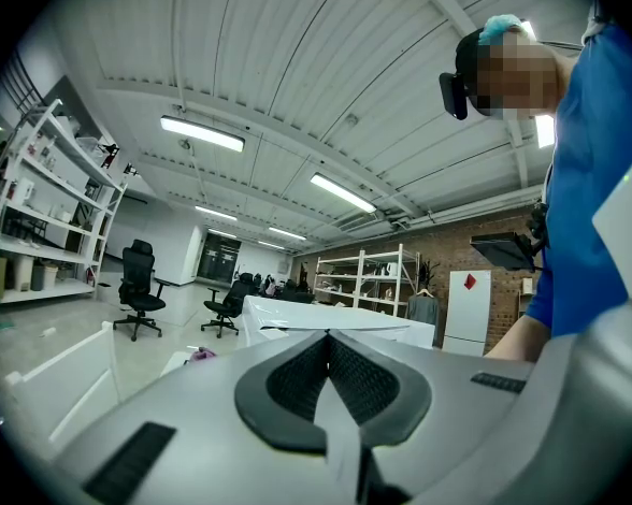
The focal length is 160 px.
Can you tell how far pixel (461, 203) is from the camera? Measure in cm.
226.0 centimetres.
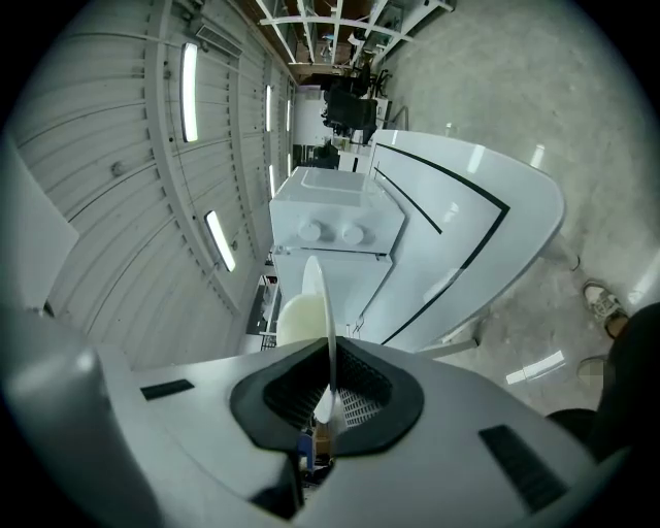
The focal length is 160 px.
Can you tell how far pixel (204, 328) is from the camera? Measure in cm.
207.6 centimetres.
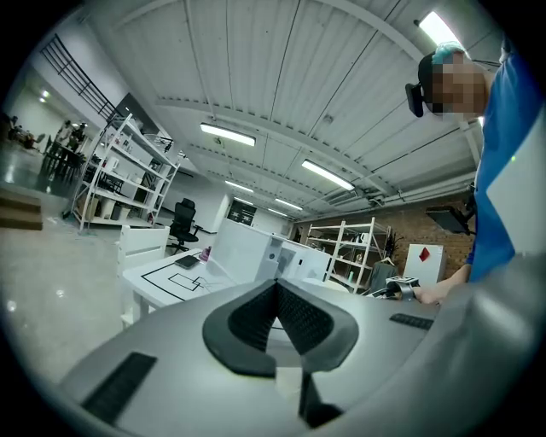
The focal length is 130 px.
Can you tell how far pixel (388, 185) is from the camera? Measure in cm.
228.0 centimetres.
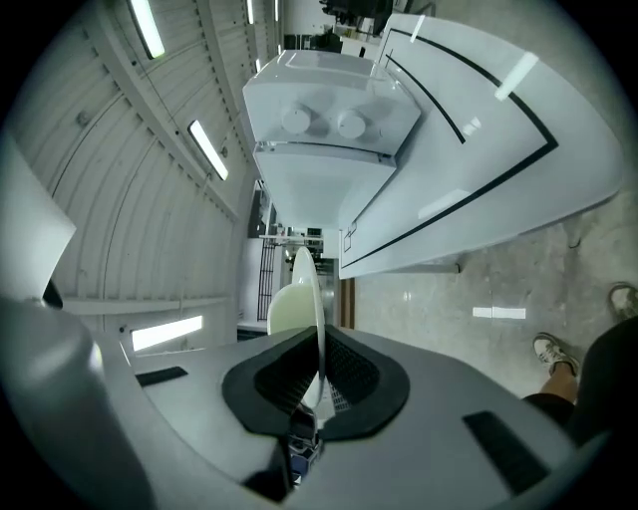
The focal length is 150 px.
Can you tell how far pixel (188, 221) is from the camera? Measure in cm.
186.0 centimetres.
